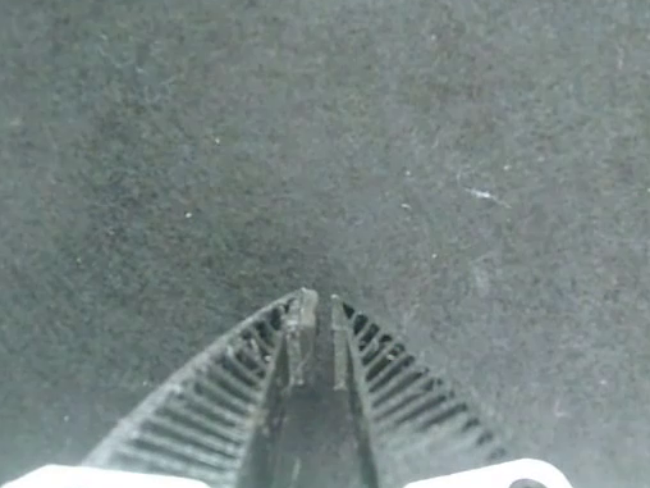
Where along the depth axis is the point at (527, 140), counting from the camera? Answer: 13.3 cm
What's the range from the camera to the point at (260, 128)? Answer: 14.0 cm
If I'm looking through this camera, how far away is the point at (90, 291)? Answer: 14.4 cm
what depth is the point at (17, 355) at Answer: 14.5 cm
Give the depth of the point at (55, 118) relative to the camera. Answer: 14.7 cm
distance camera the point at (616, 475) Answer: 12.7 cm
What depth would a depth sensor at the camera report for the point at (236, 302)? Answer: 13.9 cm
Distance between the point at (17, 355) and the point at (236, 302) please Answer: 5.6 cm
